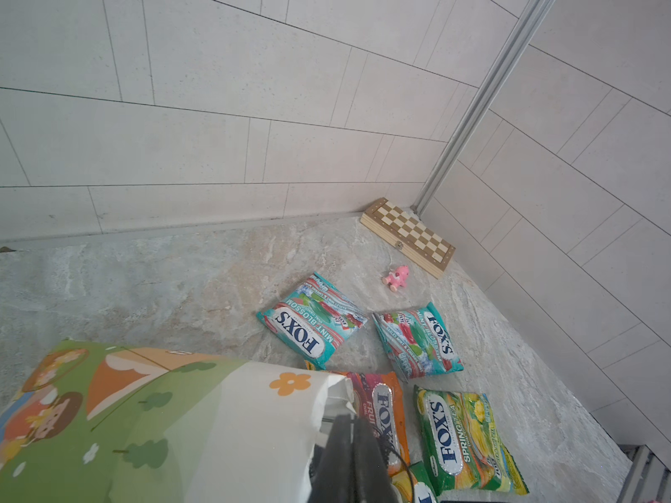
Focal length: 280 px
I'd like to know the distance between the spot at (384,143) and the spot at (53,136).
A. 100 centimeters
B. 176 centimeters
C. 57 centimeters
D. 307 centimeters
C

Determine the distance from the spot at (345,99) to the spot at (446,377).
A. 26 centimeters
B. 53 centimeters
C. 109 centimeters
B

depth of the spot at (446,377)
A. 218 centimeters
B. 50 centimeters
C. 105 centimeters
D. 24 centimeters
B

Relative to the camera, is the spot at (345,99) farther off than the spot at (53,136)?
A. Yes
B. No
A

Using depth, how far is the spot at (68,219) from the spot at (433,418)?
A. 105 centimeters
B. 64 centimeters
B

